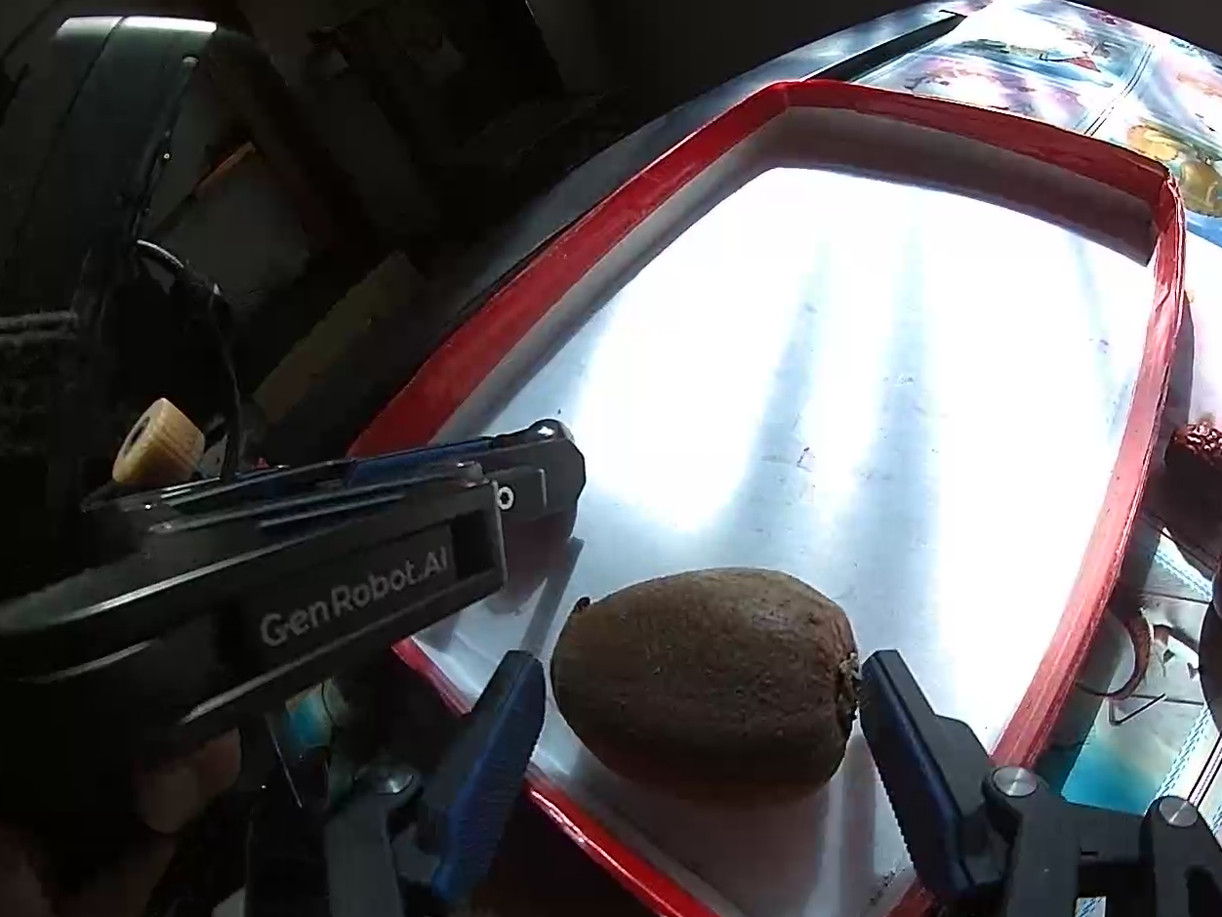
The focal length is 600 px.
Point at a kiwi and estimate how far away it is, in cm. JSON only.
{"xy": [713, 685], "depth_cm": 9.8}
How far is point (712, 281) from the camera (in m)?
0.21
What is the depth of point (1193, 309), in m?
0.16
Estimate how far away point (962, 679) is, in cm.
12.3
